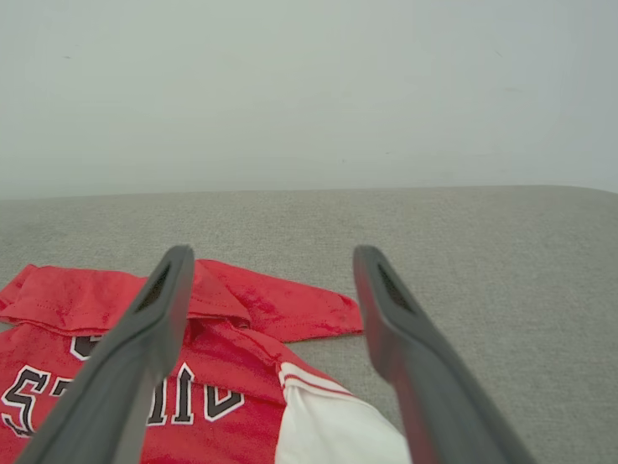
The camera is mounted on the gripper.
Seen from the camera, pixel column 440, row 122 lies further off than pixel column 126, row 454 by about 57.0 cm.
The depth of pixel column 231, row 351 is 27.4 cm.
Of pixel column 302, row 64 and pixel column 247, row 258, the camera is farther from pixel column 302, row 64.
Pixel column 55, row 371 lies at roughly 27.7 cm from the camera.
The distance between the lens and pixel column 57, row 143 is 67.2 cm.
